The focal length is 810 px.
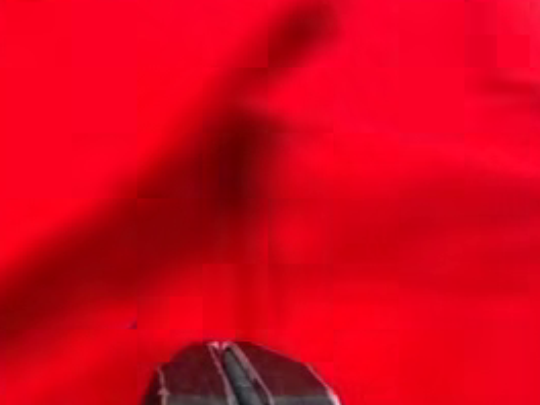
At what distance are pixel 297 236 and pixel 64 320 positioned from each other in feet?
0.107

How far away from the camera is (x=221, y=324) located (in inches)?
4.09

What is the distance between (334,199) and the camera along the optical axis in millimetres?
110

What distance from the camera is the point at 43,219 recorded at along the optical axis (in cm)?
10.0

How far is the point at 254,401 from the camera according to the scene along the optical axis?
0.074 metres

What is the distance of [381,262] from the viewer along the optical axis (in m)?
0.109

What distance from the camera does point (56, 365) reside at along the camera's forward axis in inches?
3.86

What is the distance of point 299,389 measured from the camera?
0.076m

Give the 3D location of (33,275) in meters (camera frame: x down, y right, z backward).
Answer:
(0.009, -0.030, -0.098)

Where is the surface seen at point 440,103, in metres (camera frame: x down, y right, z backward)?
(-0.014, 0.024, -0.124)

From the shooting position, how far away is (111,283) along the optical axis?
10.4 centimetres

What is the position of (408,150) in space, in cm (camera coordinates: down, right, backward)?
(-0.7, 1.8, -11.5)

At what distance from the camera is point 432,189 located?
0.112 metres

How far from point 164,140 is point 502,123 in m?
0.049
